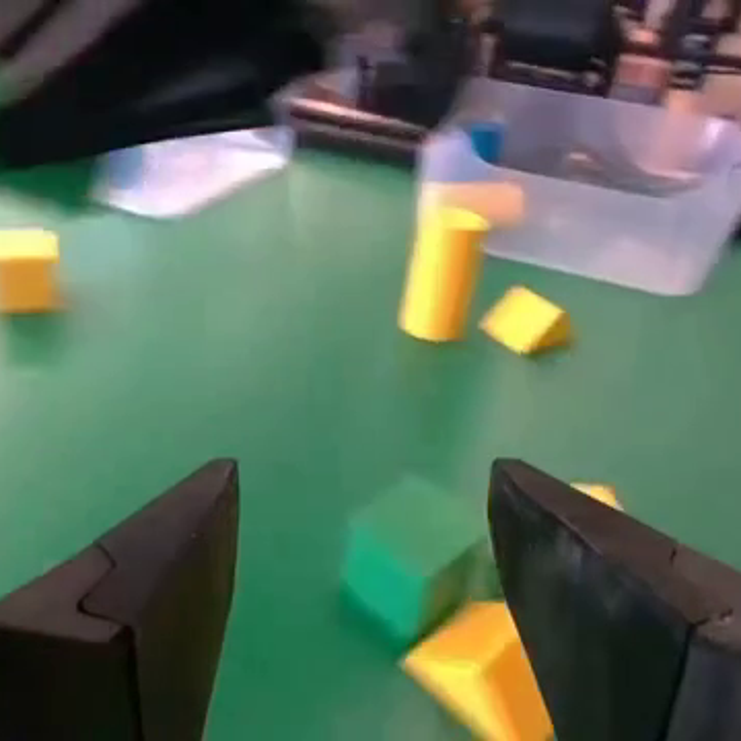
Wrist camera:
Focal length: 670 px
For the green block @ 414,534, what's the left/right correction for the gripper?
Right 0.7 inches
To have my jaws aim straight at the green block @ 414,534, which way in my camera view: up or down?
Down
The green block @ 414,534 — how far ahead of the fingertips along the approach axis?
2.6 inches
